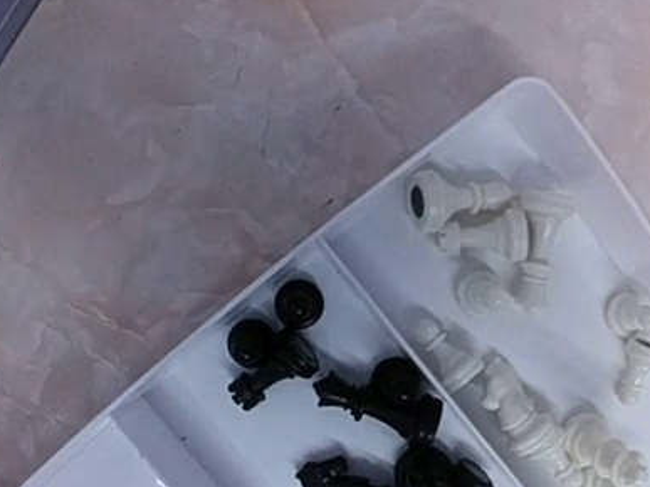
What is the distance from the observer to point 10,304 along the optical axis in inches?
7.62

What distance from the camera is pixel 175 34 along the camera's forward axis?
19.9 cm

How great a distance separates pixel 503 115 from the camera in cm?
19.3

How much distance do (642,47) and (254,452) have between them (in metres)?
0.209

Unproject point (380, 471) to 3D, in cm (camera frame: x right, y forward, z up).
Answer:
(1.8, 18.9, -7.7)

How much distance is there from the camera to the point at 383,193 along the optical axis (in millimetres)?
194

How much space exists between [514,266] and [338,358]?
6.6cm

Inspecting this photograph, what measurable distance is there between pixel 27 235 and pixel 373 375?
13.1cm

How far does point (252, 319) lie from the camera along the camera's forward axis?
0.189 metres

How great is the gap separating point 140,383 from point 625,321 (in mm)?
161

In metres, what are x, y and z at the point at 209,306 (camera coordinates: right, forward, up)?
(-0.039, 0.194, -0.020)

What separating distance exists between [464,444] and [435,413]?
0.021 meters

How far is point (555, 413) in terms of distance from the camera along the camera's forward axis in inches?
7.52

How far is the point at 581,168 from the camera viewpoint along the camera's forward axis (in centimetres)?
17.3

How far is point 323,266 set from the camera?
19.3 centimetres

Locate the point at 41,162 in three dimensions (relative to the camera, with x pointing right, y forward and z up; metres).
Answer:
(-0.102, 0.196, 0.031)

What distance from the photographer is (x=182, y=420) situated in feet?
0.624

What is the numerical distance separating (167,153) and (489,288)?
0.117 metres
